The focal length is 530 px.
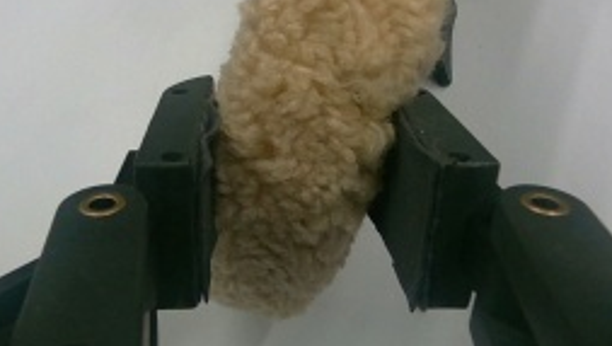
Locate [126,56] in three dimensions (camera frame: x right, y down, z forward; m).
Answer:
(-0.089, -0.057, 0.250)

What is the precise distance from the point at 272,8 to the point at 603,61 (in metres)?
0.187

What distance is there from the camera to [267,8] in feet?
0.308

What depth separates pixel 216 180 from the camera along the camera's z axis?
0.100 m

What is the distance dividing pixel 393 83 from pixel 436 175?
0.066ft

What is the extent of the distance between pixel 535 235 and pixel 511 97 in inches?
6.17

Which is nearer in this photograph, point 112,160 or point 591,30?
point 112,160

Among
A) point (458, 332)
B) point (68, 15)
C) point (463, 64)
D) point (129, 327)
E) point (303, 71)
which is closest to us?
point (129, 327)

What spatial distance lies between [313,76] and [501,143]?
0.132 m

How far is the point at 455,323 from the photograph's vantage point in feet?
0.537

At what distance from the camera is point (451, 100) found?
21.9cm

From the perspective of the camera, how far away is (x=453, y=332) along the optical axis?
0.532 ft

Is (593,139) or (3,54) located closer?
(593,139)

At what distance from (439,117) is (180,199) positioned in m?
0.049

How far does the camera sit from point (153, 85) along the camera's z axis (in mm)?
236

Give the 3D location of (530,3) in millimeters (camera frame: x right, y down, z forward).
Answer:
(106, -81, 254)

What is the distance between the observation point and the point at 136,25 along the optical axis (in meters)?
0.266

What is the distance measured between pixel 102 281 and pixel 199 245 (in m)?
0.026

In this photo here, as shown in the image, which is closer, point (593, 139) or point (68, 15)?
point (593, 139)

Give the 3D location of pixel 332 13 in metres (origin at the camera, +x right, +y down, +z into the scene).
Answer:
(0.004, -0.028, 0.092)

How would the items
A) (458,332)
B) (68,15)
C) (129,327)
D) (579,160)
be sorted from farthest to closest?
(68,15) → (579,160) → (458,332) → (129,327)

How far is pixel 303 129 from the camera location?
96 millimetres

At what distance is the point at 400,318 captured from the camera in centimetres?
16.5
